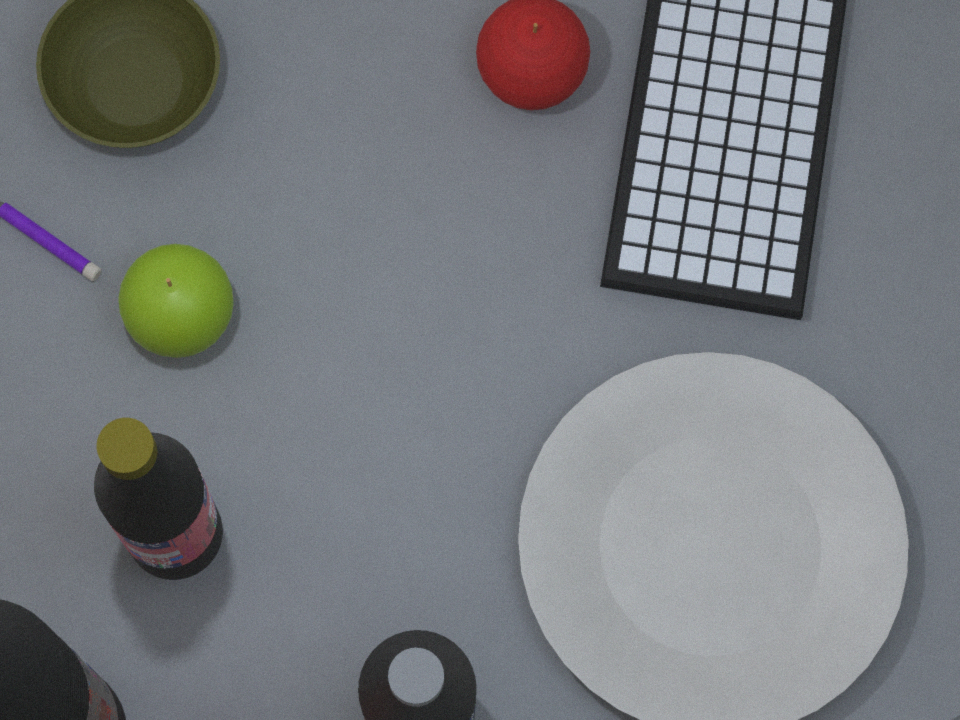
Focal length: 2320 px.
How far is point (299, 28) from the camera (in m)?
1.539
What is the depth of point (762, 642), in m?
1.428
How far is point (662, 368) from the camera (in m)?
1.458
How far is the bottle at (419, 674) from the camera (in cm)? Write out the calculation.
Actual span ~ 6.3 cm
Edge pixels: (360, 674), (474, 674)
Span in pixels = 474 - 360 = 114 px
Depth = focal length * actual span / span in pixels = 2320 * 6.3 / 114 = 128.2 cm
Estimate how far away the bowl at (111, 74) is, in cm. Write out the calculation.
Actual span ~ 11.6 cm
Edge pixels: (37, 74), (218, 74)
Span in pixels = 218 - 37 = 181 px
Depth = focal length * actual span / span in pixels = 2320 * 11.6 / 181 = 148.7 cm
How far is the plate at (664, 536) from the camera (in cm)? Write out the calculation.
Actual span ~ 23.9 cm
Edge pixels: (518, 536), (907, 536)
Span in pixels = 907 - 518 = 389 px
Depth = focal length * actual span / span in pixels = 2320 * 23.9 / 389 = 142.5 cm
